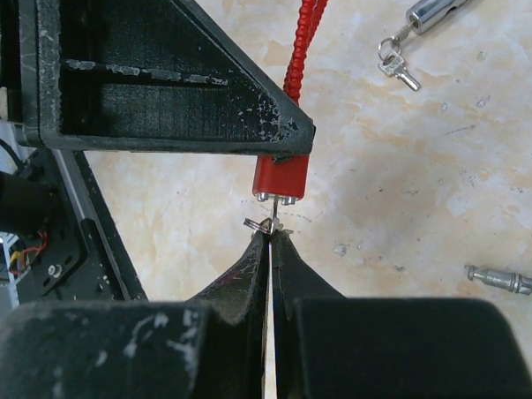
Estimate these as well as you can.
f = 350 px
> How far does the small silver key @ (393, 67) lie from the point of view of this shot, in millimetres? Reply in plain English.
277 mm from the camera.
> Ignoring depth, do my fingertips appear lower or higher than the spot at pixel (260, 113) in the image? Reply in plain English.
The fingertips are lower in the image.
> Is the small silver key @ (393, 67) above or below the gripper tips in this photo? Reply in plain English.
The small silver key @ (393, 67) appears above the gripper tips in the photo.
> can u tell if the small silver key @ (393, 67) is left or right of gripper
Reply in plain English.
Right for the small silver key @ (393, 67).
